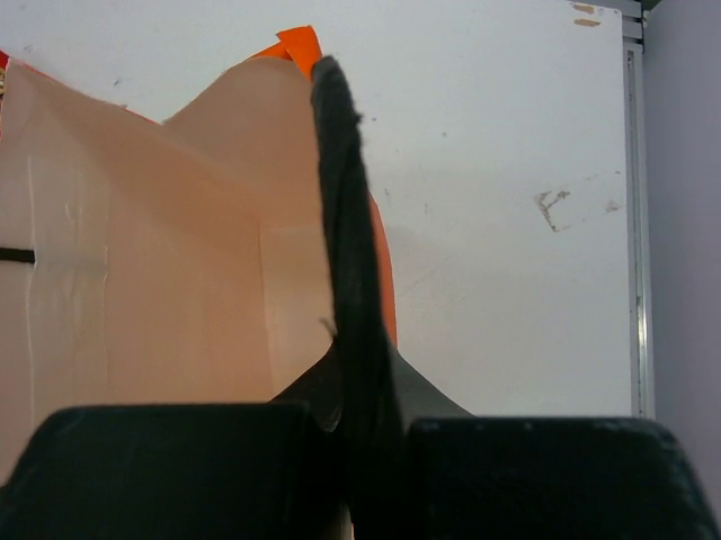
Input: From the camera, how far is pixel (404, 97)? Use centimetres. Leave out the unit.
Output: 46.9
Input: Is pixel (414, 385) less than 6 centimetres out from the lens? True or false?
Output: false
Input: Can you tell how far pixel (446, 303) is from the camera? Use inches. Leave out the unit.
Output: 17.3
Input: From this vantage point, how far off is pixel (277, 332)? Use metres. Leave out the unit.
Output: 0.418
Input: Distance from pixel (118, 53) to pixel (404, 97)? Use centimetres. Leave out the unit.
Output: 29.3
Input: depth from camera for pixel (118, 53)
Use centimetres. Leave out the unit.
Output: 44.0
